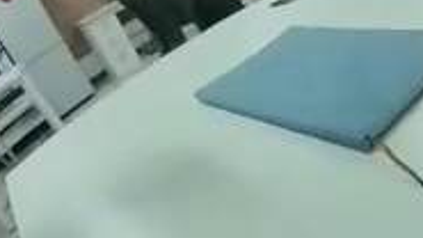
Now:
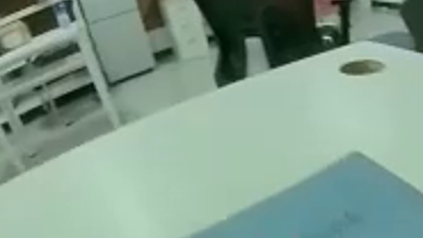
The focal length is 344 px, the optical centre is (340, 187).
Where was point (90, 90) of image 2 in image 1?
[43, 128]
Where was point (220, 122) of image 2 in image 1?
[200, 51]
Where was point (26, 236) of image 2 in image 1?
[94, 139]
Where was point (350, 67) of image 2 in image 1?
[276, 3]
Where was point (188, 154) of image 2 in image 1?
[187, 69]
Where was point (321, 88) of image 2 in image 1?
[257, 27]
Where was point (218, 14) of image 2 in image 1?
[151, 16]
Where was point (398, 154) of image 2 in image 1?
[314, 27]
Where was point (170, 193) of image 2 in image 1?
[186, 83]
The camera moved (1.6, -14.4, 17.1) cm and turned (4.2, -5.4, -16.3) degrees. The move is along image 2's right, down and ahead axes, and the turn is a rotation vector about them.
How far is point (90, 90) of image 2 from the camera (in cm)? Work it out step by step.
In image 1: (43, 128)
Lens distortion: too large to triangulate
Estimated depth ≈ 297.9 cm
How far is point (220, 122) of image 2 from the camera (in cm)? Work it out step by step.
In image 1: (200, 51)
Lens distortion: too large to triangulate
Estimated depth ≈ 32.6 cm
